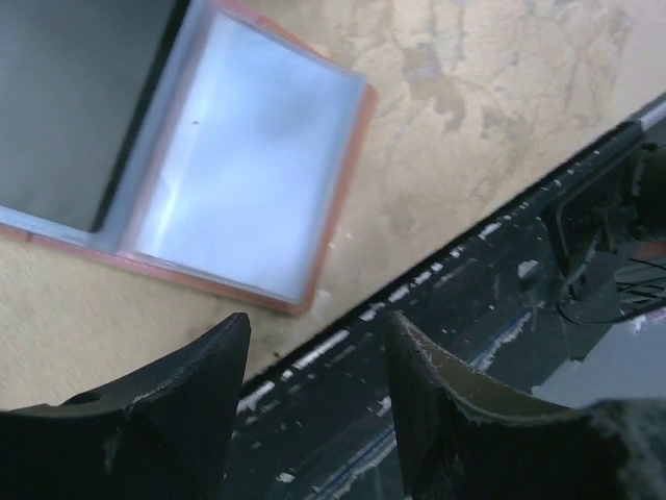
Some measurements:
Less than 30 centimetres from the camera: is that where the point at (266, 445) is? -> Yep.
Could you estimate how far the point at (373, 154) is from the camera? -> Approximately 18.8 centimetres.
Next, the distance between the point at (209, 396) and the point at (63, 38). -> Approximately 11.1 centimetres.
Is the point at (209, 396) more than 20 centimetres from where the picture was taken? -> Nope.
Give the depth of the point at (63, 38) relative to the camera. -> Approximately 11.7 centimetres.
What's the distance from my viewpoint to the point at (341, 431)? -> Approximately 18.8 centimetres.
